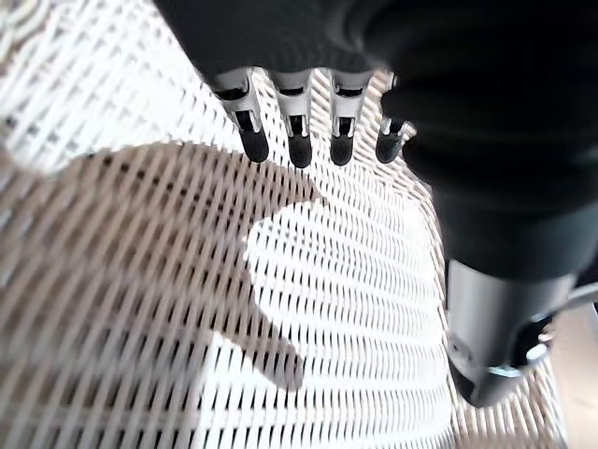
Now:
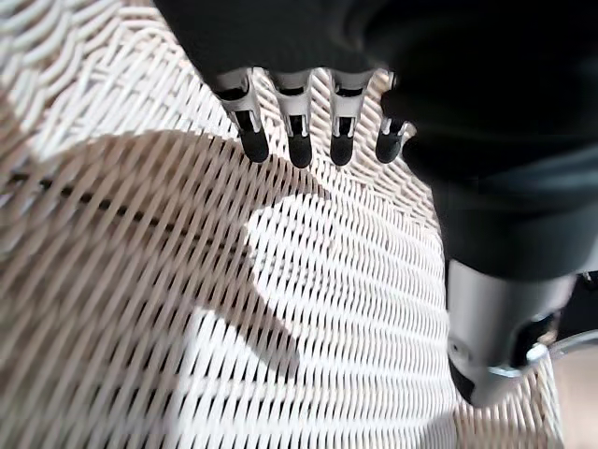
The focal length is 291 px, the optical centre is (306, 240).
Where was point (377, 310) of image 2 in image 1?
[375, 319]
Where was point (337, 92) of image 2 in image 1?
on the gripper
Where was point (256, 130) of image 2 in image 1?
on the gripper
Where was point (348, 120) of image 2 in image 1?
on the gripper
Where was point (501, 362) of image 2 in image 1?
on the gripper
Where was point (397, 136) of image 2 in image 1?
on the gripper
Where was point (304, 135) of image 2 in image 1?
on the gripper
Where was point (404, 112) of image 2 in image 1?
on the gripper
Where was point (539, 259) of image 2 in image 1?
on the gripper
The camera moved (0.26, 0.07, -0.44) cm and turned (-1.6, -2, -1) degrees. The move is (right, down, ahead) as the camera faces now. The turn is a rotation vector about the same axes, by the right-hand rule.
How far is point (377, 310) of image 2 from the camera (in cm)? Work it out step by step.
In image 1: (375, 319)
Lens distortion: small
Corrected for the turn = (375, 319) rotated by (1.6, 2, 1) degrees = (384, 312)
Disparity in x = 384 − 377 = 7 px, too small to triangulate
Estimated depth ≈ 19.2 cm
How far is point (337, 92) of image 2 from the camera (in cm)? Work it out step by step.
In image 1: it moves with the camera, so can't triangulate
Estimated depth ≈ 10.5 cm
